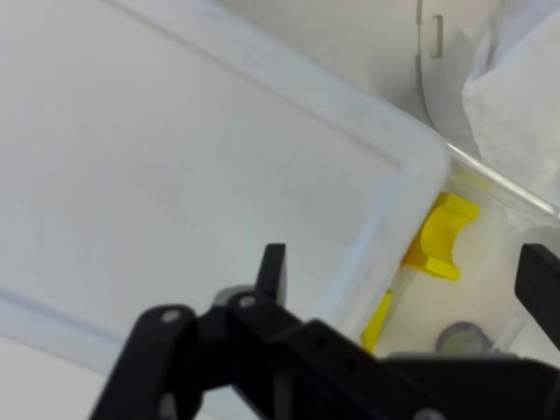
Which one's nearer, the spot at pixel column 549, row 282 or the yellow block at column 443, row 234?
The spot at pixel column 549, row 282
How far is the spot at pixel column 208, row 163 from where the picture was taken?
0.22 m
Need the closer of the spot at pixel column 157, row 349 and the spot at pixel column 265, row 25 to the camera.
The spot at pixel column 157, row 349
Find the depth of the spot at pixel column 109, row 196.
0.23 m
What's the distance from my viewpoint to the spot at pixel column 131, row 399?
0.08 m
Let me check the distance from the spot at pixel column 549, row 282 to the yellow block at column 443, row 234.
0.19 m
Estimate how far from the lens the spot at pixel column 363, row 379 is.
0.08 m
Measure how far the spot at pixel column 208, row 163 and the spot at pixel column 109, row 196 are from each other.
0.05 m
